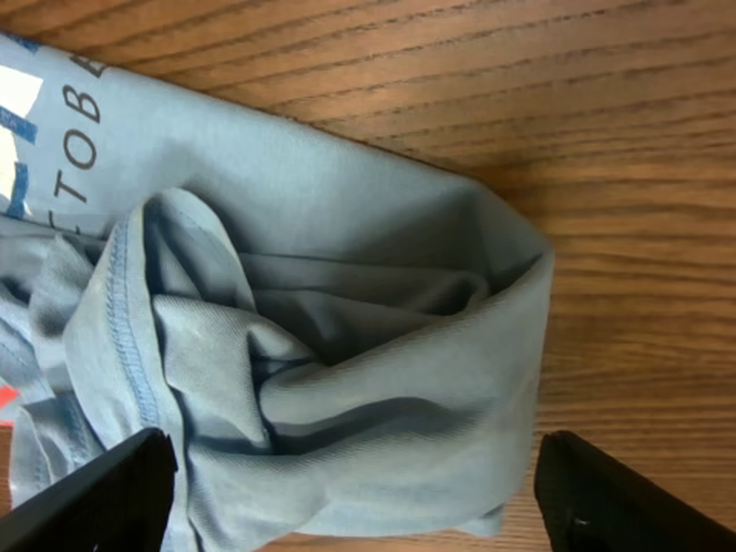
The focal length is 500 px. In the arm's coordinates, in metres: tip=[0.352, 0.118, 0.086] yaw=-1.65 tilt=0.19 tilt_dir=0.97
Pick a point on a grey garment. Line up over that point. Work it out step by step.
Grey garment: at (333, 374)
Going straight down, the gripper lands at: (393, 305)
Error right in the picture ≈ -0.015 m
Error up in the picture ≈ -0.012 m
Picture right, in the arm's axes = (cos(yaw), sin(yaw)) = (cos(-1.65), sin(-1.65)) = (-0.079, -0.997)
Picture up, in the arm's axes = (-sin(yaw), cos(yaw)) = (0.997, -0.079)
Move = error right * picture right + error up * picture up = -0.015 * (-0.079, -0.997) + (-0.012) * (0.997, -0.079) = (-0.011, 0.016) m
Goal = tip + move = (0.352, 0.118) + (-0.011, 0.016) = (0.341, 0.134) m
Distance to move = sqrt((-0.011)^2 + 0.016^2) = 0.019 m
Lined up to begin with (within 0.02 m)? 0.019 < 0.02, so yes
